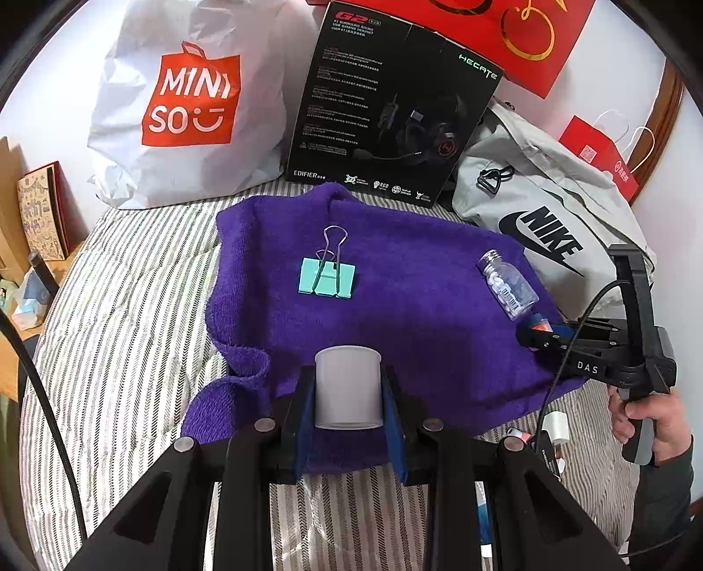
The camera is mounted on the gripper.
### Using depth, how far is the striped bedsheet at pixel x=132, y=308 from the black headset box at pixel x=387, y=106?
31.0 centimetres

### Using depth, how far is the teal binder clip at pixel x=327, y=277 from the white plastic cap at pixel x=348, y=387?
12.0 centimetres

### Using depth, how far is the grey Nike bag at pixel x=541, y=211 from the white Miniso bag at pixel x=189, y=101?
39.9 centimetres

